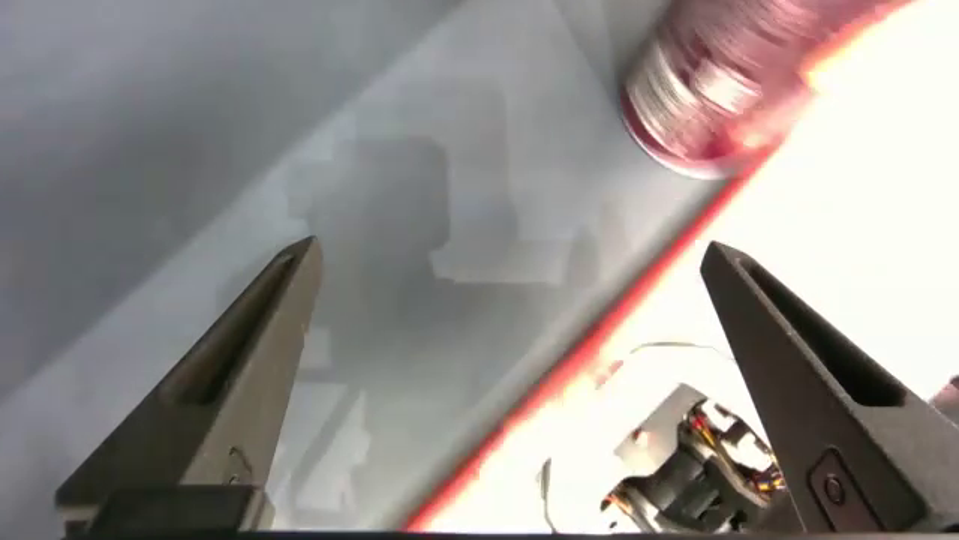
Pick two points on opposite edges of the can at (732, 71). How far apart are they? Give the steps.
Physical size ~ 5.1 cm
Edges: (657, 29), (784, 100)
Apparent size = sqrt((784 - 657)**2 + (100 - 29)**2) = 145 px
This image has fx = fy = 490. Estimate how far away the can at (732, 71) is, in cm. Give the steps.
Depth = focal length * physical size / apparent size = 490 * 5.1 / 145 = 17.2 cm
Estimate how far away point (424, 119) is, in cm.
21.4
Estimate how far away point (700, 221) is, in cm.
20.7
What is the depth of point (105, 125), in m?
0.22
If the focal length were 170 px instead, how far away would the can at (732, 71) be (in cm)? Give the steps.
Depth = focal length * physical size / apparent size = 170 * 5.1 / 145 = 6.0 cm
